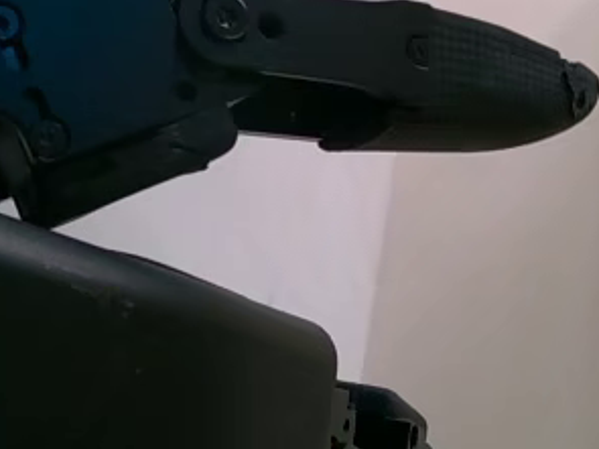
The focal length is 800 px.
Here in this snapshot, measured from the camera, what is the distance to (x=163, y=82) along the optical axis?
0.279 feet

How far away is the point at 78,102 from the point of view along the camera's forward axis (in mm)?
80

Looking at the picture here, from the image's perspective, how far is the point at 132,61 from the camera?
0.083 metres

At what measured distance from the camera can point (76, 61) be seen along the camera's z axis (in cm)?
8.0

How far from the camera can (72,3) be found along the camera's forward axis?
8.0 centimetres

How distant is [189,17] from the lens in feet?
0.279
